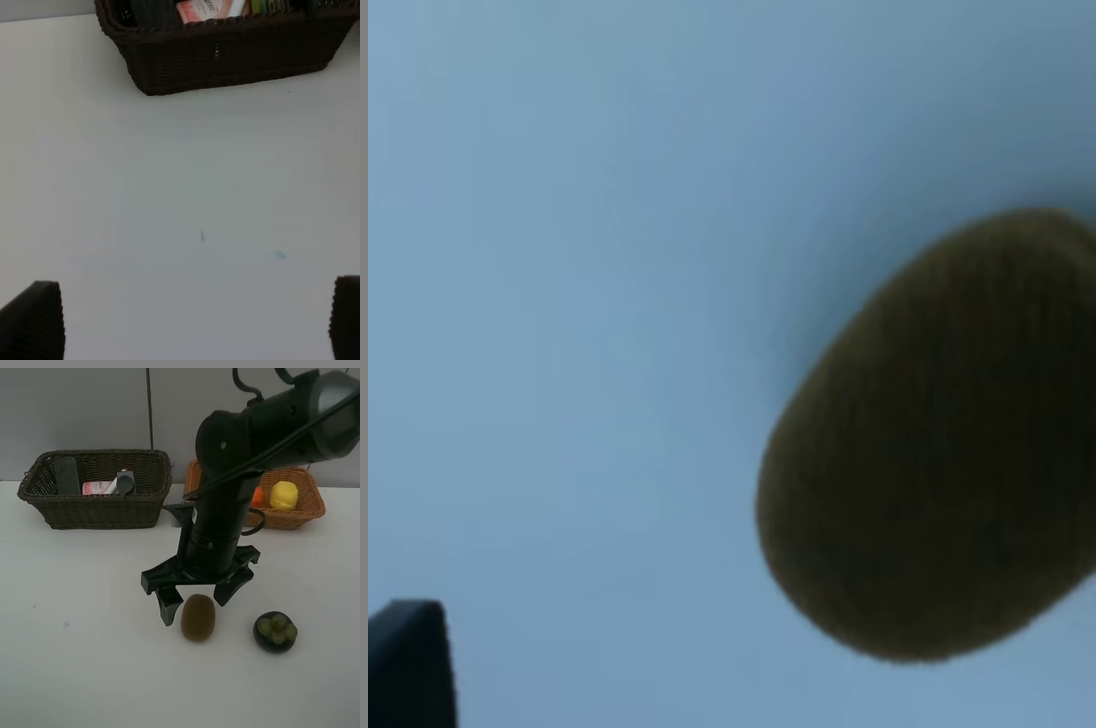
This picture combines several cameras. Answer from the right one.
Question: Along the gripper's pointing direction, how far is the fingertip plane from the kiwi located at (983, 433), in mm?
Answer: 29

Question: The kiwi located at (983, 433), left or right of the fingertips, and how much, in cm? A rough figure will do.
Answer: right by 3

